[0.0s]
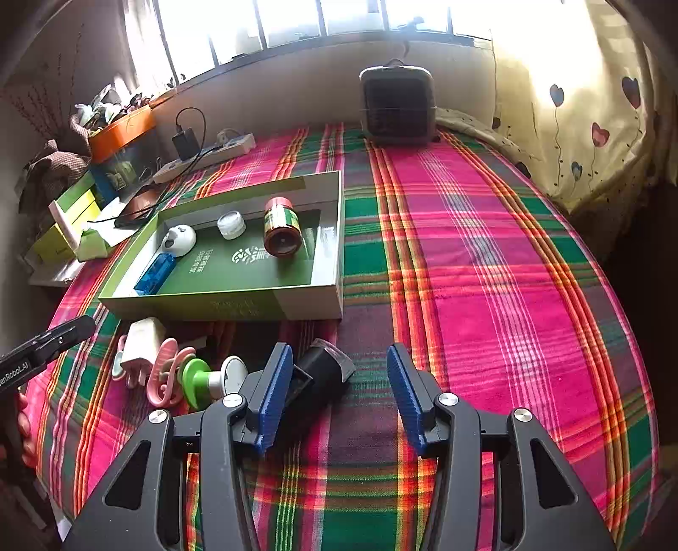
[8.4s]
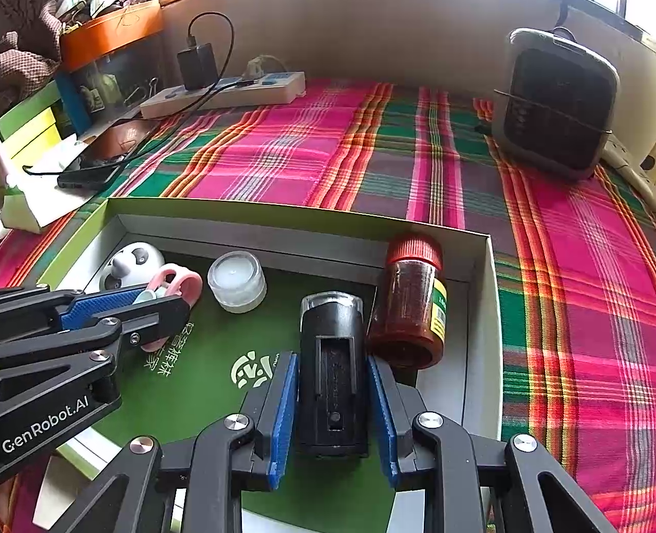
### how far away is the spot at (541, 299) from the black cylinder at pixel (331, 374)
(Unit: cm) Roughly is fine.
13 cm

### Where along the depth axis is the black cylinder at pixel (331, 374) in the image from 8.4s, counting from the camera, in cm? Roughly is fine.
11 cm

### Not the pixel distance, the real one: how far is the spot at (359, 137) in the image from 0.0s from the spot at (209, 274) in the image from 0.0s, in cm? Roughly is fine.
36 cm

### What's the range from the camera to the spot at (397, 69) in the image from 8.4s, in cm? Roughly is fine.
40 cm

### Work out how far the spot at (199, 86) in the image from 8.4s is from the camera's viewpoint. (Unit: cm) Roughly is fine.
38 cm

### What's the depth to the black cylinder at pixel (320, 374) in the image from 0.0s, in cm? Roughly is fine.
13 cm

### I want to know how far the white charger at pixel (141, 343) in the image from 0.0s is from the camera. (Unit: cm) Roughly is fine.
14 cm

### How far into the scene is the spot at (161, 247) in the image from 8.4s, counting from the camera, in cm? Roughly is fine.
19 cm

